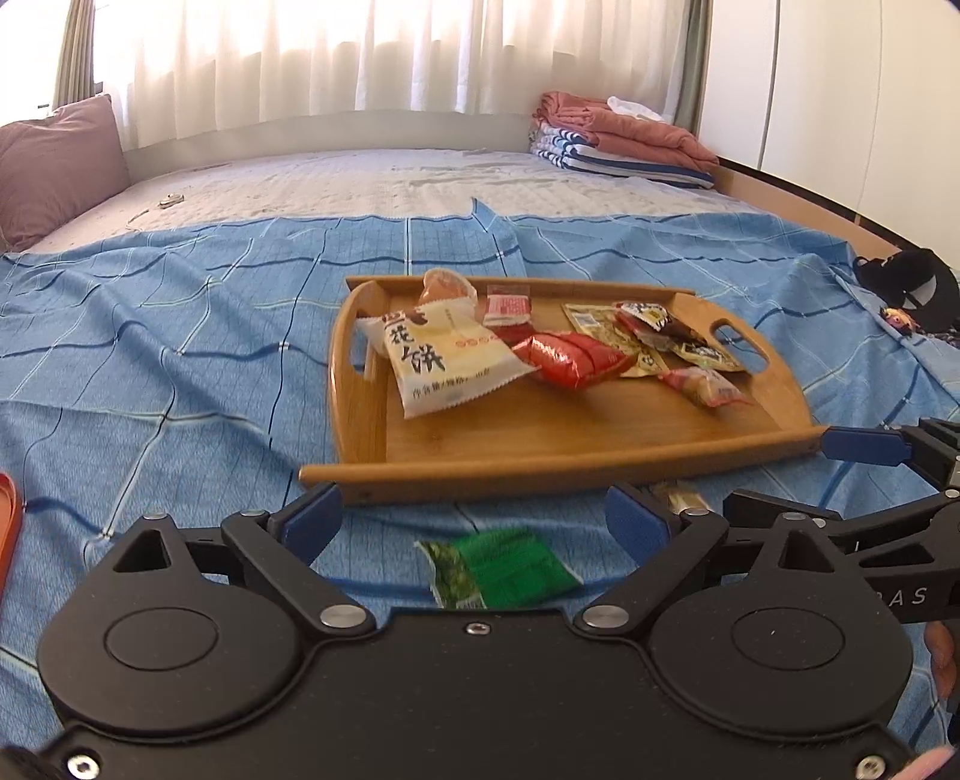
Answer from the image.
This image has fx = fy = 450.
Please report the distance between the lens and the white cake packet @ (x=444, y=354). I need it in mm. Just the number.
294

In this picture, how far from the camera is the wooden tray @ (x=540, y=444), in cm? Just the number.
27.1

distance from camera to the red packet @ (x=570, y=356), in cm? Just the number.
28.5

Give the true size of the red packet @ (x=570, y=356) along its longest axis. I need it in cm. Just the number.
7.0

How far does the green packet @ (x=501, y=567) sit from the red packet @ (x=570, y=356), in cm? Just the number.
14.8

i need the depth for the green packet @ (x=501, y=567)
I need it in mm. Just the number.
186

